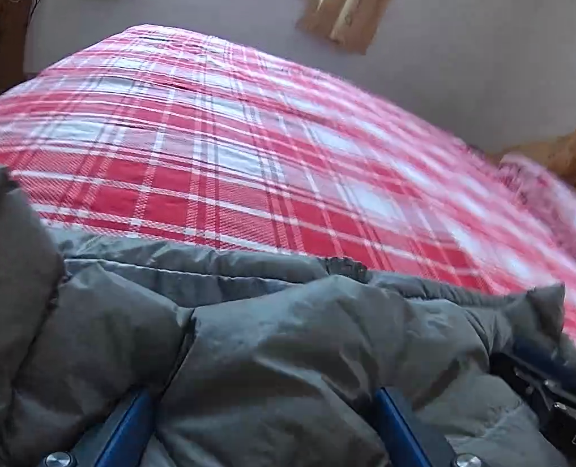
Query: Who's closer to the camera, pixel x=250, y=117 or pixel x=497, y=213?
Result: Pixel x=250, y=117.
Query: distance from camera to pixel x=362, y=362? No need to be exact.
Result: 0.12 m.
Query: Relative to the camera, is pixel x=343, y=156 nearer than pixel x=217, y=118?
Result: No.
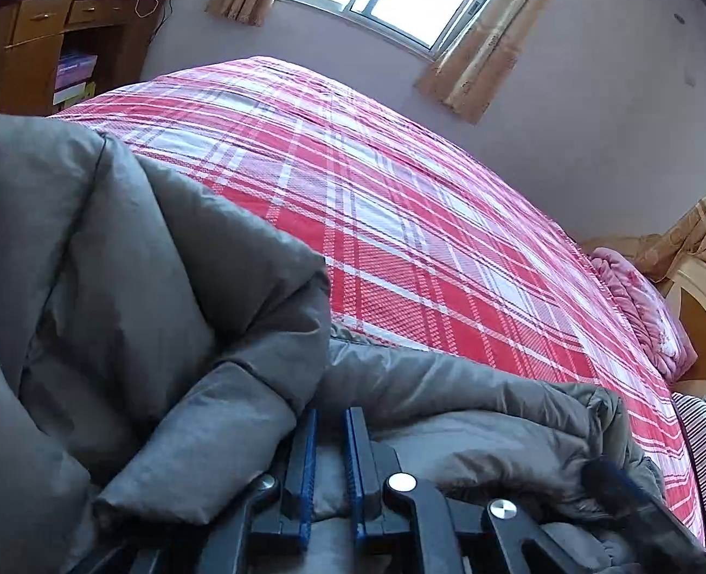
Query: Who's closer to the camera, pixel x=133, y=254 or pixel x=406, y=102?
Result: Pixel x=133, y=254.
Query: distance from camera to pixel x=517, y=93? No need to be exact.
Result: 1.56 m.
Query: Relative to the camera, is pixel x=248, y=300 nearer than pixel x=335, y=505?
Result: No.
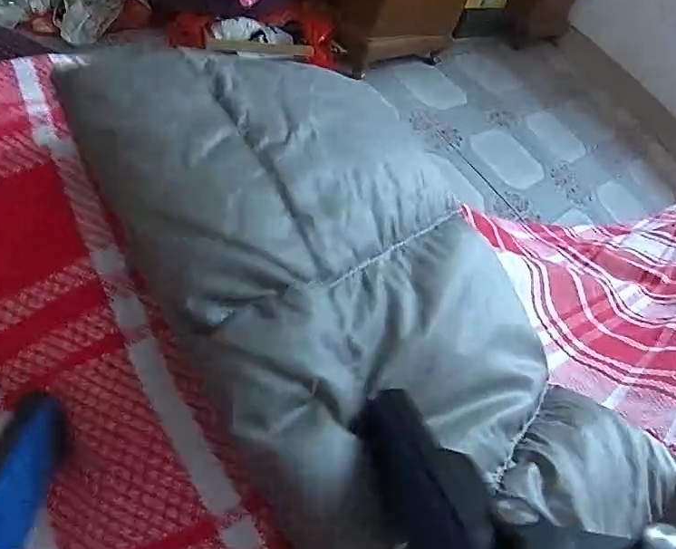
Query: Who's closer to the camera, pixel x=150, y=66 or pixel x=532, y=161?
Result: Pixel x=150, y=66.
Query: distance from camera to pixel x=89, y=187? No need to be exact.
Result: 0.13 m.
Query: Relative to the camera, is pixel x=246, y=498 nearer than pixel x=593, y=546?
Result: No.
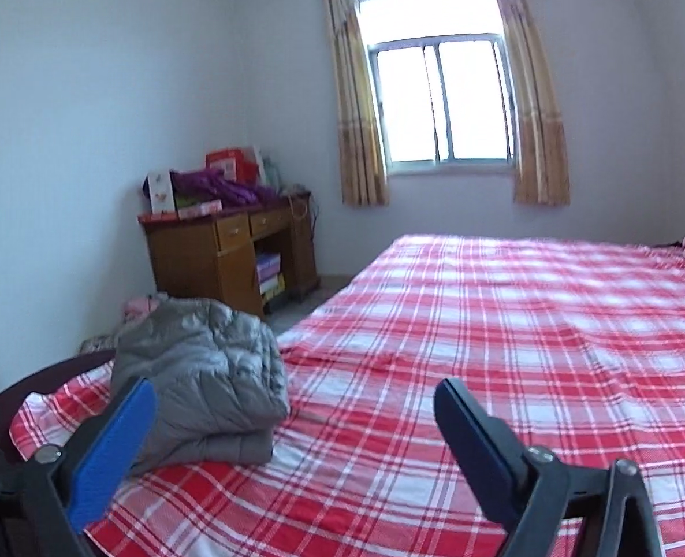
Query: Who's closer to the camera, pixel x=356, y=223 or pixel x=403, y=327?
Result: Pixel x=403, y=327.
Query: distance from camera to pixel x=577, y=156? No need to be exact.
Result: 1.86 m.
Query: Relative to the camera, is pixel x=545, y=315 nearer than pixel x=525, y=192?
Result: Yes.
